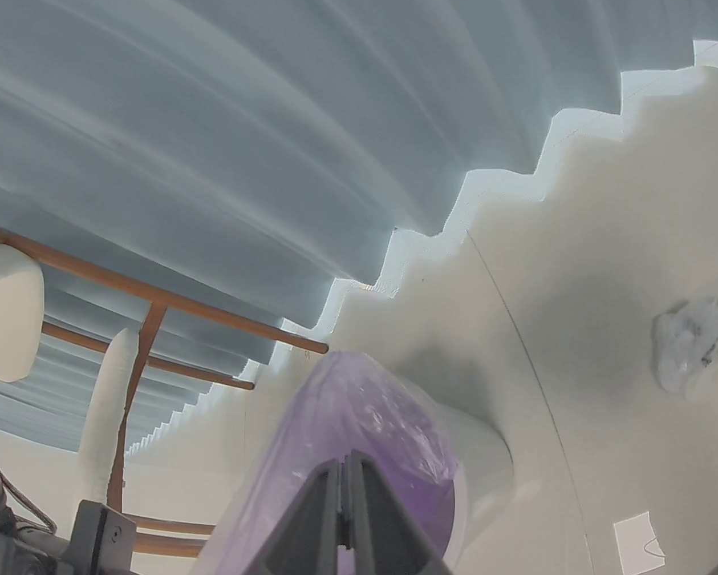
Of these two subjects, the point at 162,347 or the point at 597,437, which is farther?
the point at 162,347

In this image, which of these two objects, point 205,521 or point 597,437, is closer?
point 597,437

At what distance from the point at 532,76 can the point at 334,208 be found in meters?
0.388

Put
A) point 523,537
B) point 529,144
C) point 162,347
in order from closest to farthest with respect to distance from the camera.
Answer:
1. point 523,537
2. point 529,144
3. point 162,347

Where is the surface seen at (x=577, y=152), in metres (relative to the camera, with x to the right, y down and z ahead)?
(0.375, -0.237, 0.418)

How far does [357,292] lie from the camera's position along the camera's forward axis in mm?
690

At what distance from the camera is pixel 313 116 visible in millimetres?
346

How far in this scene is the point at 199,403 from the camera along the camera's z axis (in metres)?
1.079

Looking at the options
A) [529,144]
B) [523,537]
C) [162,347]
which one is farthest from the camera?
[162,347]

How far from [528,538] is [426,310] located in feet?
1.295

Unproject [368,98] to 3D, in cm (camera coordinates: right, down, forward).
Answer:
(1.4, -26.0, 37.1)

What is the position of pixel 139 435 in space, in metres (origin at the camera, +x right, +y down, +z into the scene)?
(-1.336, 0.876, 1.391)

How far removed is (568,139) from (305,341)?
656 millimetres

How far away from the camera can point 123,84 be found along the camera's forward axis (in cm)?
28.0

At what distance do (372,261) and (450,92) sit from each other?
0.332 meters

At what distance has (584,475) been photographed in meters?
0.264

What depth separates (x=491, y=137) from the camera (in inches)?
17.11

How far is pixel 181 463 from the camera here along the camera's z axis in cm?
100.3

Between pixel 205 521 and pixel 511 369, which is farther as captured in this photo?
pixel 205 521

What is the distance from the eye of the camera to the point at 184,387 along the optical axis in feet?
3.139

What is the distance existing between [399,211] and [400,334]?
22.6 cm

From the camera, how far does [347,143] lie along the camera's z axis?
1.258 ft

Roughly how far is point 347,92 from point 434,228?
0.911ft
